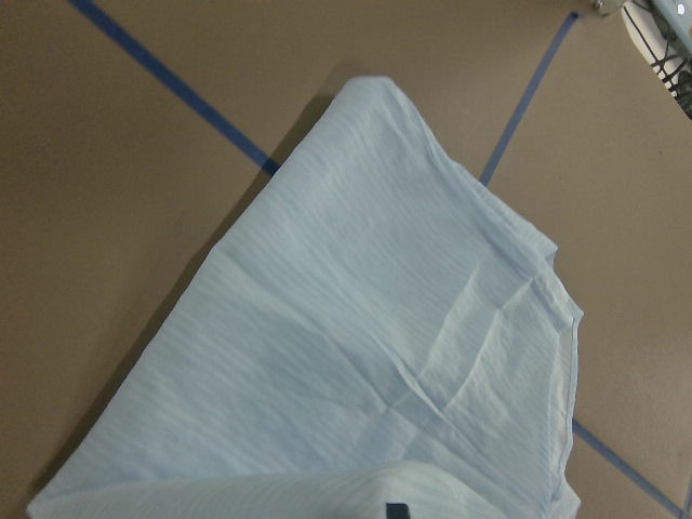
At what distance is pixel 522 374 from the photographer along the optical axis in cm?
42.6

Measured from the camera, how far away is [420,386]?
37.8 cm

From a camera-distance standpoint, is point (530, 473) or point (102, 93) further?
point (530, 473)

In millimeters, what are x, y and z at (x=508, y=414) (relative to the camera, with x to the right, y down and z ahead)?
(133, 125, 413)

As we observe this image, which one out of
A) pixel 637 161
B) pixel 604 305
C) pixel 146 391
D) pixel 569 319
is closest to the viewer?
pixel 146 391

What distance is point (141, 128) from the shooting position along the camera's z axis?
30.3 cm

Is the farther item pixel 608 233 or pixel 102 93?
pixel 608 233

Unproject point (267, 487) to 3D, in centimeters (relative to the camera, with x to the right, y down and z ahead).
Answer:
(-3.6, 10.1, 22.7)

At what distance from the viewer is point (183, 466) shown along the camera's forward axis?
295mm

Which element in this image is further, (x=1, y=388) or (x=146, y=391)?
(x=146, y=391)

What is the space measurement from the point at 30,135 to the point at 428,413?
31.6 centimetres

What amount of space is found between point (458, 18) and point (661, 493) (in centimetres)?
49.8

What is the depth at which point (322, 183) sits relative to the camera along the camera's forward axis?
1.172 feet

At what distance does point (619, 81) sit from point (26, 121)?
0.55 m

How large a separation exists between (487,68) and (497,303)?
0.683ft

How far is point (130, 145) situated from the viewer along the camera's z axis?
0.30m

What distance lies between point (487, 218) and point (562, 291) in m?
0.11

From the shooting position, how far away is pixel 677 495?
513mm

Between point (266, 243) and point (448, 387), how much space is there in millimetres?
180

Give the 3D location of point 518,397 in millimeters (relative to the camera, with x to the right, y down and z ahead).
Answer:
(144, 113, 421)

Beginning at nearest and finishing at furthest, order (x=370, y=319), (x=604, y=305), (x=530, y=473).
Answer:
(x=370, y=319) → (x=530, y=473) → (x=604, y=305)

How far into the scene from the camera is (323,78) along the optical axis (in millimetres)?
368

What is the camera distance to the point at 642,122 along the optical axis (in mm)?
554
